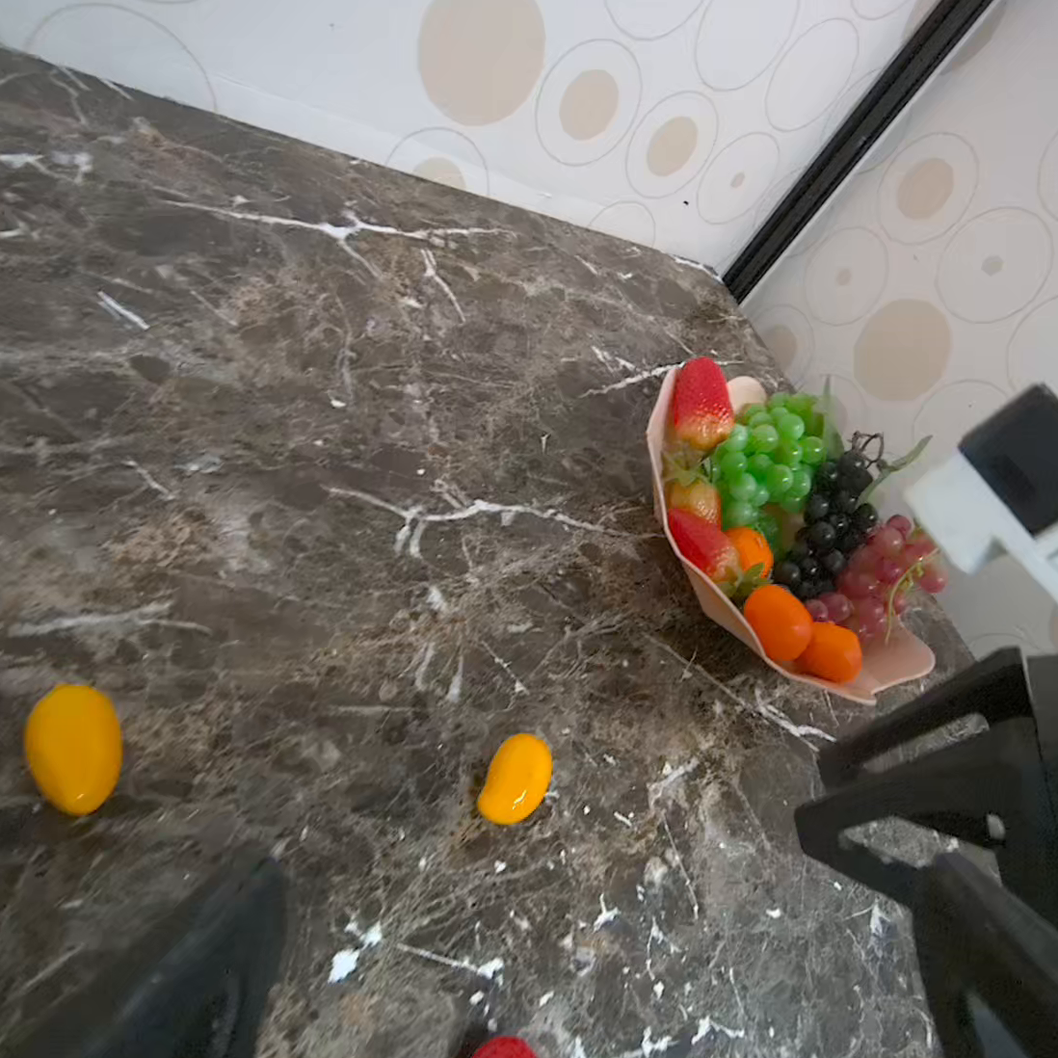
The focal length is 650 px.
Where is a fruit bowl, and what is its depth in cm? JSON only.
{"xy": [897, 658], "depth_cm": 43.0}
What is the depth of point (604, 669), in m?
0.36
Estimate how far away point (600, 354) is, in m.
0.55
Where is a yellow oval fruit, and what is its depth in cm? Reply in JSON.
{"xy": [75, 738], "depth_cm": 20.1}
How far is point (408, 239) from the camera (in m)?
0.48
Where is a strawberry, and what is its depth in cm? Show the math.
Pixel: (698, 406)
Edge pixels: (688, 362), (711, 450)
Span in the image = √((711 - 688)² + (450 - 362)²) = 91 px
Physical span ≈ 6.0 cm
Distance = focal length · physical span / span in the image = 650 · 6.0 / 91 = 42.9 cm
